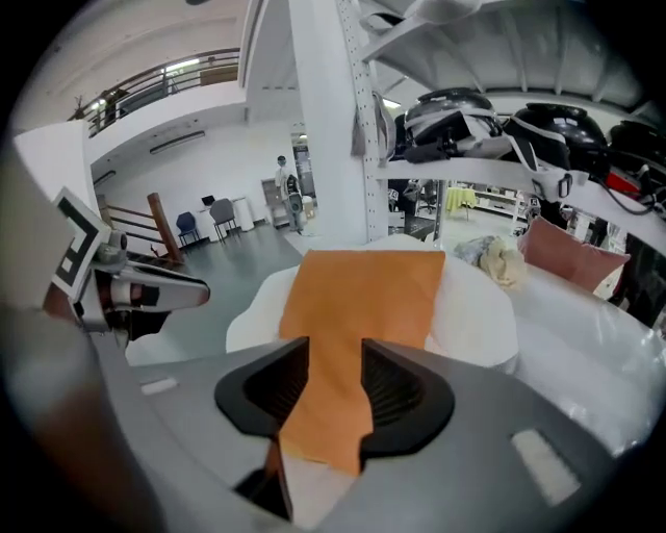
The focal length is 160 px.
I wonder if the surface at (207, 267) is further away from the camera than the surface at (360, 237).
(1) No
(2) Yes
2
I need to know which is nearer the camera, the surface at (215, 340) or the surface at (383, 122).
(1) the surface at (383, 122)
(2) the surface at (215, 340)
1
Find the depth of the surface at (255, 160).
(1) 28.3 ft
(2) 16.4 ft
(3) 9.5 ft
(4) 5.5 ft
3
